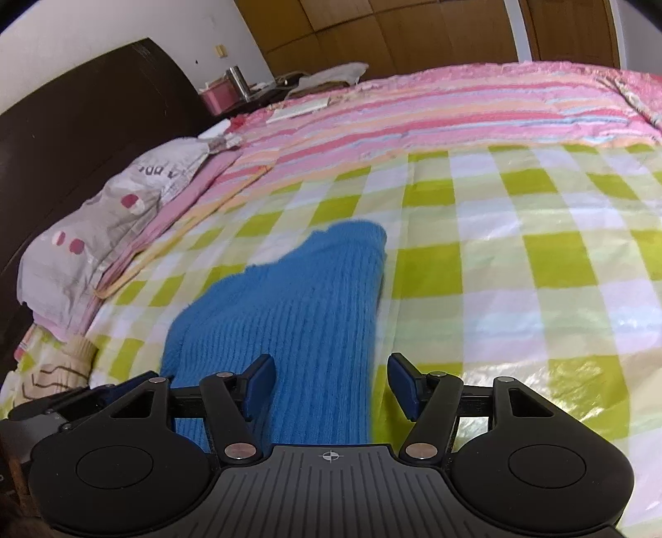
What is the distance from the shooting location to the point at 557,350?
155mm

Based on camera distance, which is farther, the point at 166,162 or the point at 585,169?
the point at 166,162

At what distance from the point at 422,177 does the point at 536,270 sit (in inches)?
7.60

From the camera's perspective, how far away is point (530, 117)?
0.381 m

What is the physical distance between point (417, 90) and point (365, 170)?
0.424 meters

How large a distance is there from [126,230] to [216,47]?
1556 millimetres

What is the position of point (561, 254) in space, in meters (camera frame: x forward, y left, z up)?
(0.195, -0.181, 0.025)

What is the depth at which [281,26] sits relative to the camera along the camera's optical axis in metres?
1.522

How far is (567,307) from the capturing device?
6.63 inches

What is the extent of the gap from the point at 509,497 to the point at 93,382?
46.4cm

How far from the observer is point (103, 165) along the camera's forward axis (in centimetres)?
75.8

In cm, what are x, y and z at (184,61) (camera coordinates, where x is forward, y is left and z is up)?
(115.3, 77.0, 116.4)

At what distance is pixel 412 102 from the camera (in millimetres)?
589

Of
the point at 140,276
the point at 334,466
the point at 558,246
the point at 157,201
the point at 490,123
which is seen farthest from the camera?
the point at 157,201

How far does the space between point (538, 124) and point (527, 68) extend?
50.3 cm

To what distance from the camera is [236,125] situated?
104.1 centimetres

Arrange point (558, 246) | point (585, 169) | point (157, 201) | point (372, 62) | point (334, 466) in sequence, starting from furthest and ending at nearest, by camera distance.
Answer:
1. point (372, 62)
2. point (157, 201)
3. point (585, 169)
4. point (558, 246)
5. point (334, 466)

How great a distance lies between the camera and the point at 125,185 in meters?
0.589

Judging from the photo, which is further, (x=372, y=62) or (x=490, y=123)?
(x=372, y=62)

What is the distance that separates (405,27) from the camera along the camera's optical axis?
1.382m

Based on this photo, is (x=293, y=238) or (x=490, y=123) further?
(x=490, y=123)

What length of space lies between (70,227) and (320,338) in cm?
63.9

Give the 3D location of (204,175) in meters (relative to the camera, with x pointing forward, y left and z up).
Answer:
(0.688, 0.320, 0.273)
